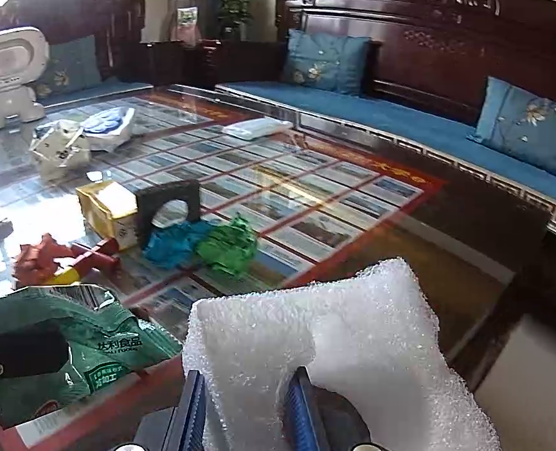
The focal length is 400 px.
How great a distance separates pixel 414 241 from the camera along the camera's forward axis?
1.537ft

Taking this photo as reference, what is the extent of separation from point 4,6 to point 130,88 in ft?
3.242

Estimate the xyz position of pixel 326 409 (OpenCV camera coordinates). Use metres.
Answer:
(0.013, 0.047, 0.093)

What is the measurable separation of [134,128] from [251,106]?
369mm

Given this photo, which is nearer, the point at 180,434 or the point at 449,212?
the point at 180,434

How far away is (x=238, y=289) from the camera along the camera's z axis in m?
0.359

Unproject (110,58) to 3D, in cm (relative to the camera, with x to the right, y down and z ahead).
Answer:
(-98.6, -106.1, 212.5)

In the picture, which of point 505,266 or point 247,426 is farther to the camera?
point 505,266

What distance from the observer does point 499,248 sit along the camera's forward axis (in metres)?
0.480

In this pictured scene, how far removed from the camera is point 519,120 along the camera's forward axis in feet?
4.201

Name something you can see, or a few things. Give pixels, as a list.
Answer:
- white foam block (334, 365)

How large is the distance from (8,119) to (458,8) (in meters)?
1.815

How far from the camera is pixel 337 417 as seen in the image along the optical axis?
8.9 cm

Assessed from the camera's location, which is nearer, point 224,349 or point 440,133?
point 224,349

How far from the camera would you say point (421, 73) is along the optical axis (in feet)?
5.559

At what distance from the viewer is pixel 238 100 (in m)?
1.166

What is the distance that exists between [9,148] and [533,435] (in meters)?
1.462

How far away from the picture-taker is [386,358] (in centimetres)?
13.0
